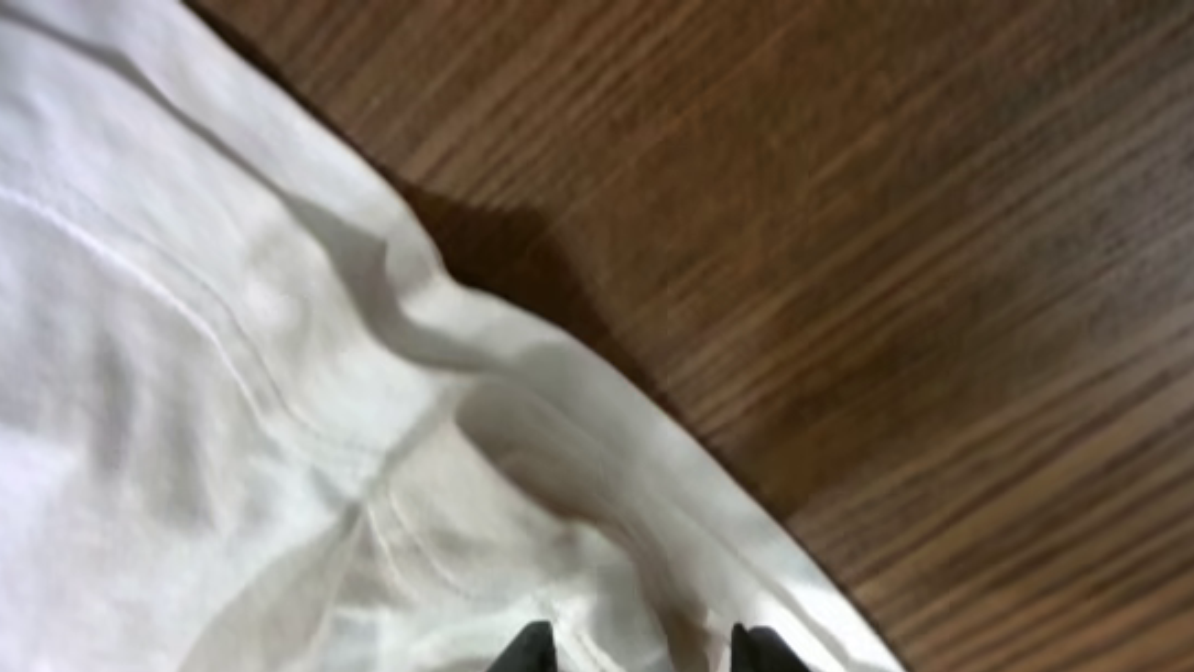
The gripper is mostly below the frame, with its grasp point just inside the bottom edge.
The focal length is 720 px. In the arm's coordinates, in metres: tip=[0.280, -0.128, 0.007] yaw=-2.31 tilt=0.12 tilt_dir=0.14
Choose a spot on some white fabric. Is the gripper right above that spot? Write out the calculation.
White fabric: at (318, 472)
Going straight down, the gripper lands at: (671, 575)
Offset right in the image ≈ -0.056 m
Offset up in the image ≈ 0.015 m
Image right, in the arm's axes = (cos(yaw), sin(yaw)) = (cos(-2.31), sin(-2.31)) = (-0.674, -0.739)
Image up, in the arm's axes = (-sin(yaw), cos(yaw)) = (0.739, -0.674)
Move = offset right * image right + offset up * image up = -0.056 * (-0.674, -0.739) + 0.015 * (0.739, -0.674) = (0.049, 0.031) m
Goal = tip + move = (0.280, -0.128) + (0.049, 0.031) = (0.329, -0.097) m
Length of the move = sqrt(0.049^2 + 0.031^2) = 0.058 m
Lined up (within 0.02 m)? 0.058 >= 0.02, so no
